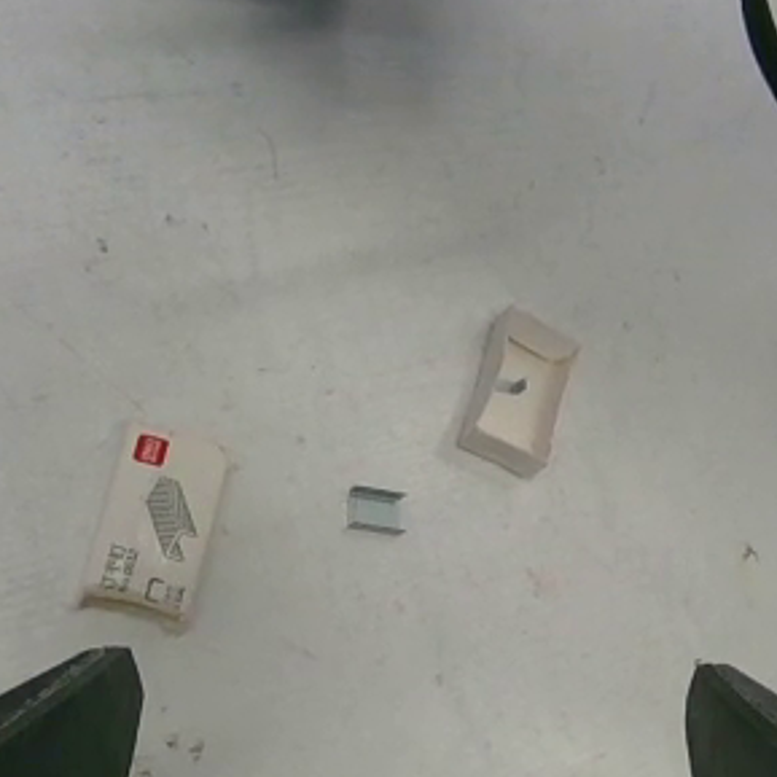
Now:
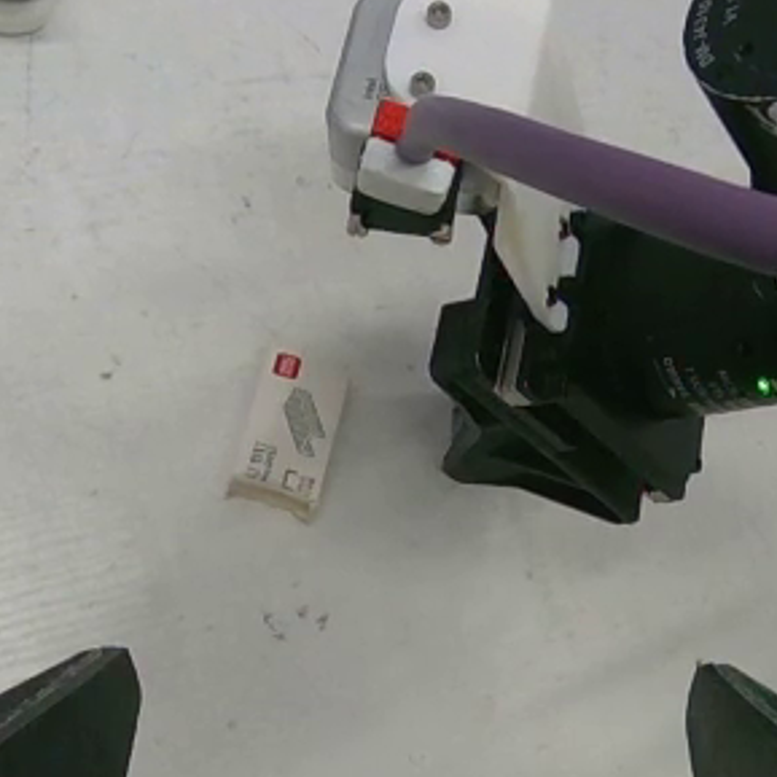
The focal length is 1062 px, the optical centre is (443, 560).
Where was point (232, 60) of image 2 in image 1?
[85, 74]
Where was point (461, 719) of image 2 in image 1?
out of view
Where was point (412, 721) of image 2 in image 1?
out of view
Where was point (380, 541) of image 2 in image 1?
[265, 650]
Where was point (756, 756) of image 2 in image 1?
on the gripper
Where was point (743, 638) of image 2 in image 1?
[676, 735]
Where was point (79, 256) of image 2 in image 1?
out of view
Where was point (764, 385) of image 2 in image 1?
moved
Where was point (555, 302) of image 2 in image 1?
moved
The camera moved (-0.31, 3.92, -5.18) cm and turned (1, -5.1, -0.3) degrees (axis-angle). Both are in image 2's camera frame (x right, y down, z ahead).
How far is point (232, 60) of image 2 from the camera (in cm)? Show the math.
In image 1: (85, 74)
Lens distortion: small
With the camera's turn undone = (85, 74) rotated by (-1, 5.1, 0.3) degrees = (192, 107)
Shift in y = 107 − 60 = 47 px
Pixels from centre = 107 − 560 = -453 px
Depth = (focal length × move down − pixels from centre × move ahead) / shift = (1062 × 3.92 − (-453) × (-5.18)) / 47 = (4163.04 − 2346.54) / 47 = 1816.5 / 47 = 38.6 cm
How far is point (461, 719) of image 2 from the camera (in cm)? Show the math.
In image 1: out of view, so can't triangulate
Depth ≈ 37.2 cm
